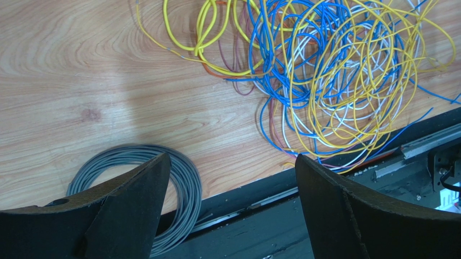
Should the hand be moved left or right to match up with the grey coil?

left

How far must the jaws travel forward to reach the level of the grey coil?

3.6cm

